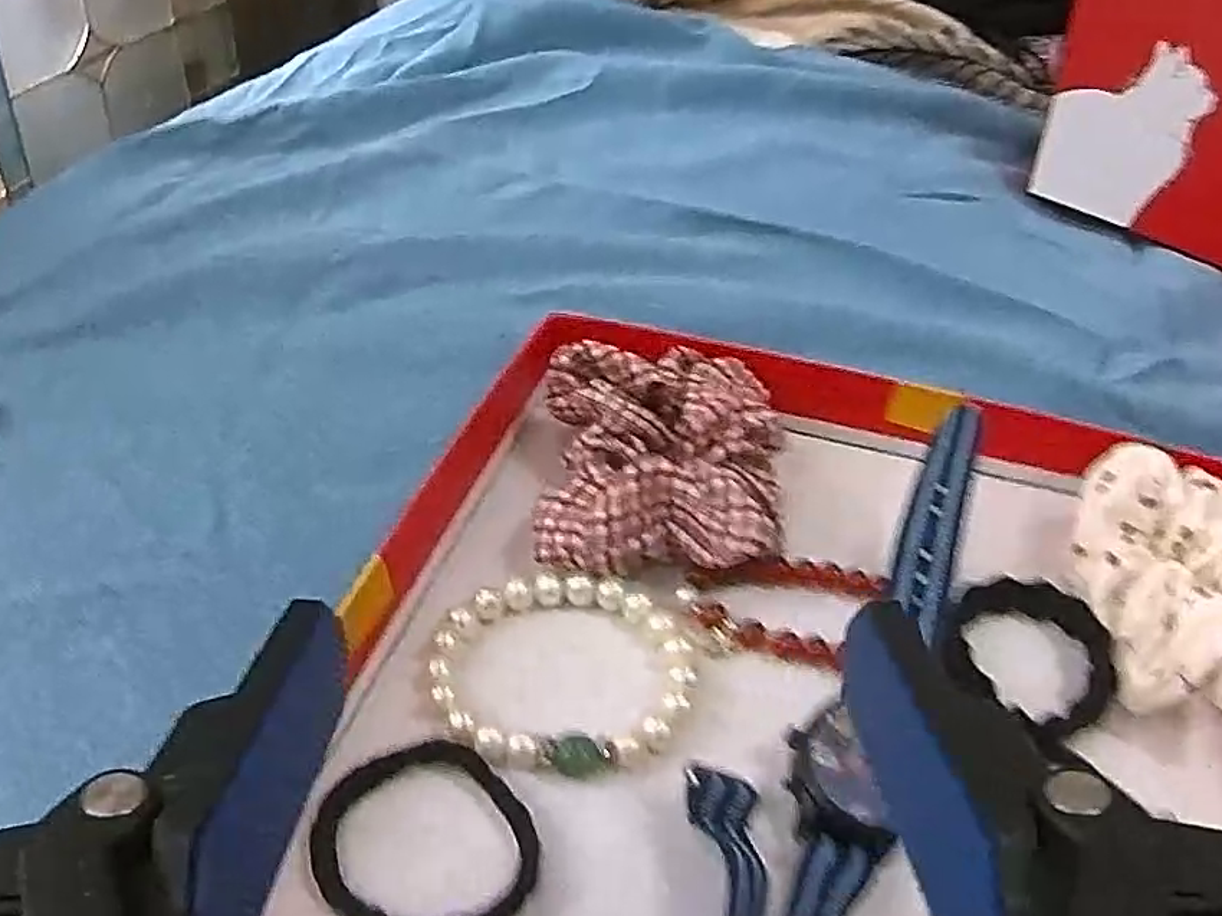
<question>If a detector's box for the red checked scrunchie @ (673, 442) landed squarely on the cream fluffy scrunchie @ (1192, 585), is the box displaced to the right or left of where it belongs?</question>
<answer>right</answer>
<question>Which word wrongly describes where the red checked scrunchie @ (673, 442) is relative to the cream fluffy scrunchie @ (1192, 585), left or right?</question>
<answer>right</answer>
